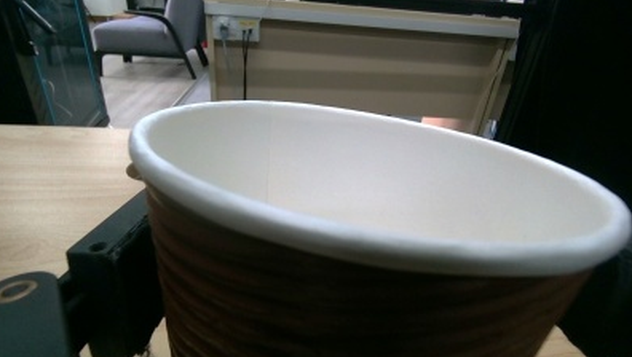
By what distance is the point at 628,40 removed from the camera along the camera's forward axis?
2.911ft

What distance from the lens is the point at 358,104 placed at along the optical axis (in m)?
1.494

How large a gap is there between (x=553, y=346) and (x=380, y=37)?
4.456ft

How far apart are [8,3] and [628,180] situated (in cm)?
193.2

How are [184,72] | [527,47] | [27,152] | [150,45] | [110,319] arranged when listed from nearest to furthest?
[110,319] < [27,152] < [527,47] < [150,45] < [184,72]

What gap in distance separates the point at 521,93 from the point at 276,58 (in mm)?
874

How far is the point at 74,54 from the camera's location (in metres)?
1.564

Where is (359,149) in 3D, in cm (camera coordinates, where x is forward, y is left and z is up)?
(14.2, -1.8, 1.2)

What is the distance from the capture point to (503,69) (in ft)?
4.643

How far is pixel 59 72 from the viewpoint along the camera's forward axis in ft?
4.679

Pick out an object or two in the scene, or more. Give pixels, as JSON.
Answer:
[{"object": "cup", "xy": [379, 222]}]

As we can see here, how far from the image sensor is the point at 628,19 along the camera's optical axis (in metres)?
0.875

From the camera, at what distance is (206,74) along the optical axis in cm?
320.9

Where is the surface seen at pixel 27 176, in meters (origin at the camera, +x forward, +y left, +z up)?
(0.264, 0.221, 0.002)

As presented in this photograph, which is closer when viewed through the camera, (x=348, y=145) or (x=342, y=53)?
(x=348, y=145)

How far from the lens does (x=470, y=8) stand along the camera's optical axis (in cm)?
98.8

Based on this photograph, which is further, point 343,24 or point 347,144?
point 343,24

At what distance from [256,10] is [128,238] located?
1.352 meters
